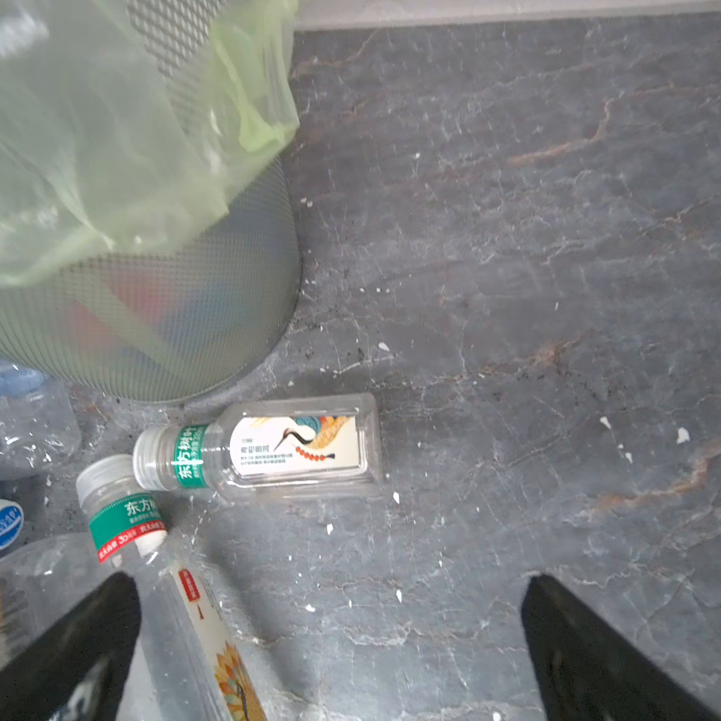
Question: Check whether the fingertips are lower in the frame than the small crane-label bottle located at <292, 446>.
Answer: yes

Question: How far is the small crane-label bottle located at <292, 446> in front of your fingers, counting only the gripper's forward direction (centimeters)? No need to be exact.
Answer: around 13 cm

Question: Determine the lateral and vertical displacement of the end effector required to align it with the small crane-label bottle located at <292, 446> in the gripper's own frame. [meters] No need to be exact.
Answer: left by 0.02 m, down by 0.06 m

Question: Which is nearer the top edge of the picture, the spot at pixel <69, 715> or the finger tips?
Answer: the finger tips

